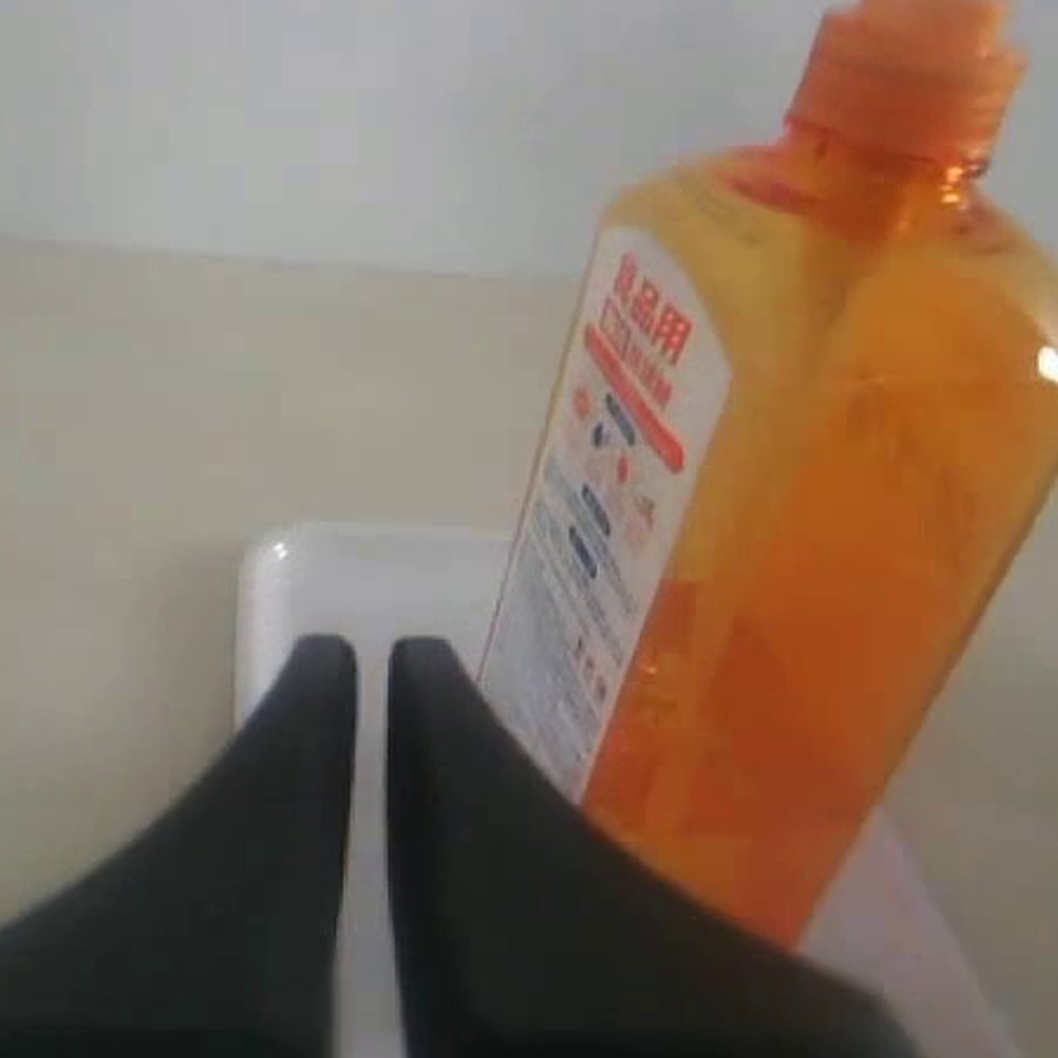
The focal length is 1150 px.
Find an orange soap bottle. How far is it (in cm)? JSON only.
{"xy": [795, 530], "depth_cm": 20.6}
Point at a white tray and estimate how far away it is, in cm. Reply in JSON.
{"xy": [351, 586], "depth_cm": 43.4}
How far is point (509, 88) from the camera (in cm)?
63.9
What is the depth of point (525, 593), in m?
0.271
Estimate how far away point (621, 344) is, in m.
0.230
